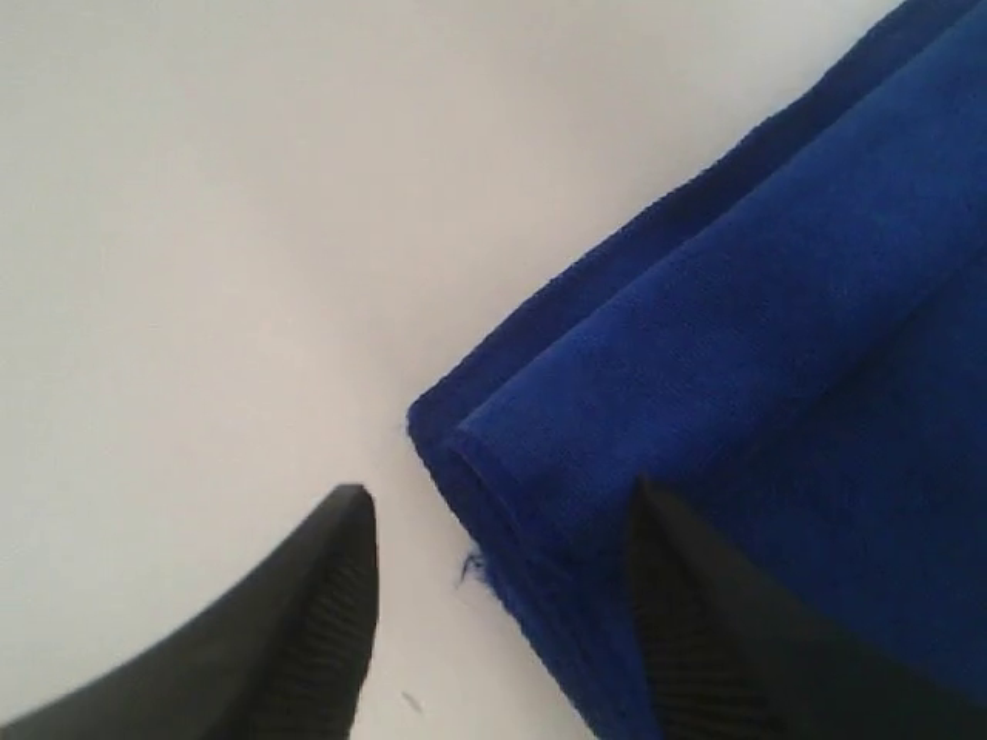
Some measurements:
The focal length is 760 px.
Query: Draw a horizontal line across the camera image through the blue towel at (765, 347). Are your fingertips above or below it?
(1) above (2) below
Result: (2) below
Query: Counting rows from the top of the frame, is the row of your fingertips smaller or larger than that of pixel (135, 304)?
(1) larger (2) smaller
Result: (1) larger
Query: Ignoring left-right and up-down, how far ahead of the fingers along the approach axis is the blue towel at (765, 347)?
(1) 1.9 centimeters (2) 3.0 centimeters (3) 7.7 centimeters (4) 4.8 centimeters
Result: (3) 7.7 centimeters
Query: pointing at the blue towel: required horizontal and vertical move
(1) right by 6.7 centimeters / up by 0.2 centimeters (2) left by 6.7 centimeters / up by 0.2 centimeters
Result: (1) right by 6.7 centimeters / up by 0.2 centimeters
